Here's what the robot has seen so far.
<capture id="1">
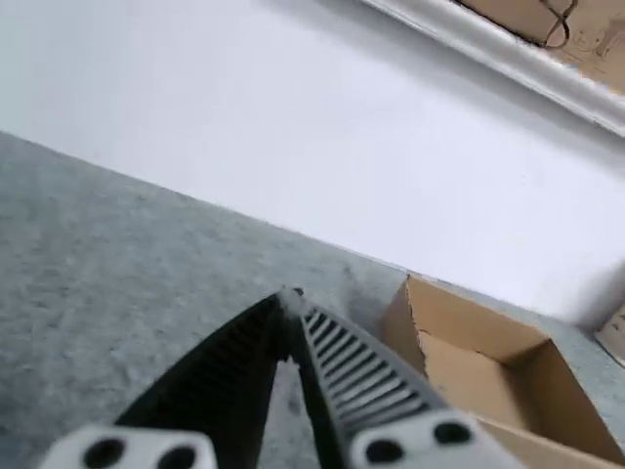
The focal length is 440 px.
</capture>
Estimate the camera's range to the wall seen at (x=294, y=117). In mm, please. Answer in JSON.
{"answer_mm": 455}
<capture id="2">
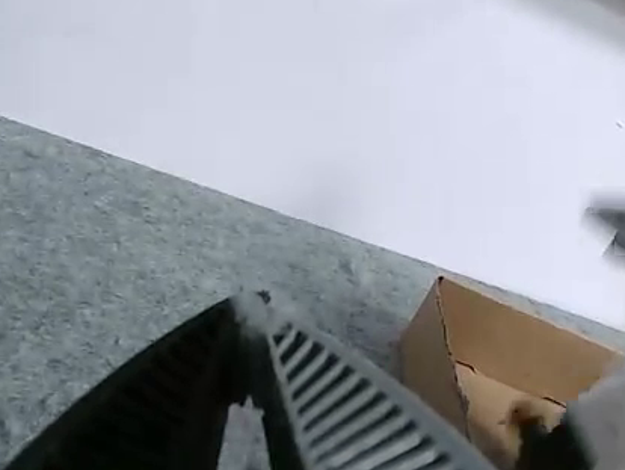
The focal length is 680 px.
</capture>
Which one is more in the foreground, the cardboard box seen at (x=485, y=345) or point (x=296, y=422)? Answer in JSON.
{"answer": "point (x=296, y=422)"}
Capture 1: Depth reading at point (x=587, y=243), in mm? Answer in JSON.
{"answer_mm": 566}
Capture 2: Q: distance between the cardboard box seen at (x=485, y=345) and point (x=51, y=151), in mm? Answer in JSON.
{"answer_mm": 305}
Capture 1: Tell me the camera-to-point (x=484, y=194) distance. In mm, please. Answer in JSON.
{"answer_mm": 519}
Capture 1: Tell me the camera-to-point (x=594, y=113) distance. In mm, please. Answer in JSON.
{"answer_mm": 464}
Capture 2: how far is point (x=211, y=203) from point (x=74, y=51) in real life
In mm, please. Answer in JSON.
{"answer_mm": 136}
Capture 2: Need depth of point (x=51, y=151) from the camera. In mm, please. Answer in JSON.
{"answer_mm": 442}
